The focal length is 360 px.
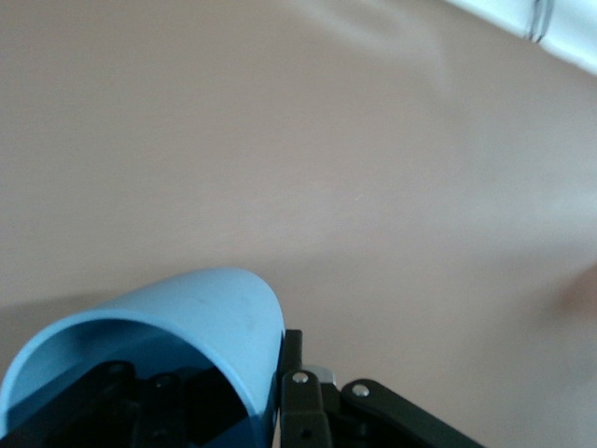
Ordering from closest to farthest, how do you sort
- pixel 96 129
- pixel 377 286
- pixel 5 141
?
pixel 5 141 < pixel 96 129 < pixel 377 286

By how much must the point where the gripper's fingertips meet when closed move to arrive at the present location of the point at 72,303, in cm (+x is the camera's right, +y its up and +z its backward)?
(-14.3, 1.1, -7.6)

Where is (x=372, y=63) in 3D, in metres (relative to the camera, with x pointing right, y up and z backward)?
(0.084, 0.193, -0.424)

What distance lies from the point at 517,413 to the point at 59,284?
0.600 m

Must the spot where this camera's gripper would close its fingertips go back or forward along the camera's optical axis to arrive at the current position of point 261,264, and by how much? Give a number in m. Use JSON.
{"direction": "forward", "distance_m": 0.156}

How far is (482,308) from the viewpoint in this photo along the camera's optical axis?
501 mm

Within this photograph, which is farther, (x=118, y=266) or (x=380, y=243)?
(x=380, y=243)

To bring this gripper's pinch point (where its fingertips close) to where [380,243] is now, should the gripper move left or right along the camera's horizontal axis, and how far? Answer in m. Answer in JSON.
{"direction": "right", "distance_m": 0.098}

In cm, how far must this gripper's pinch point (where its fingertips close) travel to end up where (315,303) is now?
18.6

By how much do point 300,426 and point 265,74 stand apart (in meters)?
0.321

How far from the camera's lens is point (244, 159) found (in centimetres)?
32.1

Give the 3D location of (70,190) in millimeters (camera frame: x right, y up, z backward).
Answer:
(-159, 26, -247)

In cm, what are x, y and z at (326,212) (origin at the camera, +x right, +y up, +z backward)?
(2.6, 1.6, -36.6)

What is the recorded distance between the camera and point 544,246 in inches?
24.36

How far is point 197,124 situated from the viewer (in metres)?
0.301

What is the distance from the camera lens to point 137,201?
0.885 ft

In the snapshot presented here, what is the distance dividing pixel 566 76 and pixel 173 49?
790 mm

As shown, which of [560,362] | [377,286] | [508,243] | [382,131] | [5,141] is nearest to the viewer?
[5,141]

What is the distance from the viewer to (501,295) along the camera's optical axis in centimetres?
53.0

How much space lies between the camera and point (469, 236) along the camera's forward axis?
50.0cm

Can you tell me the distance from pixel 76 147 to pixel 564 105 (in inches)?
33.52

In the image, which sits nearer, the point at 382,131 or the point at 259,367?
the point at 259,367

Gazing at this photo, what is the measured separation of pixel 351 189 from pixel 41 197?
10.68 inches

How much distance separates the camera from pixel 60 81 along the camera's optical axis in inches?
9.83

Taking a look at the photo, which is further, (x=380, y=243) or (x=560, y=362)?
(x=560, y=362)

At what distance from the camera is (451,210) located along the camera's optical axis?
483 millimetres

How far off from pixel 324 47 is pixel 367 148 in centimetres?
11.8
